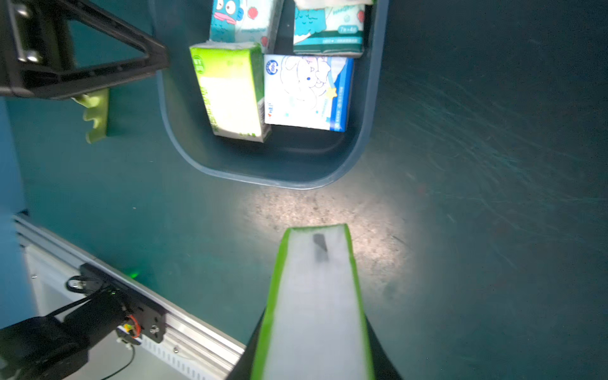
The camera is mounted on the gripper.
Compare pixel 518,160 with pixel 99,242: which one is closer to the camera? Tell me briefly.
Pretty sure it's pixel 518,160.
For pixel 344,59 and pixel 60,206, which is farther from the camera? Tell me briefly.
That would be pixel 60,206.
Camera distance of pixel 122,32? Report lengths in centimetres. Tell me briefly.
Roughly 14.2 centimetres from the viewpoint.
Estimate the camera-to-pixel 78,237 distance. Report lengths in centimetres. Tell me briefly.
Around 38.4 centimetres.
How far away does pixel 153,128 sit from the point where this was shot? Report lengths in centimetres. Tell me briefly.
Pixel 153,128 sits about 26.9 centimetres away.
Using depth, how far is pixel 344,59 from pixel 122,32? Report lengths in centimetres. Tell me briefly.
15.3 centimetres or so.
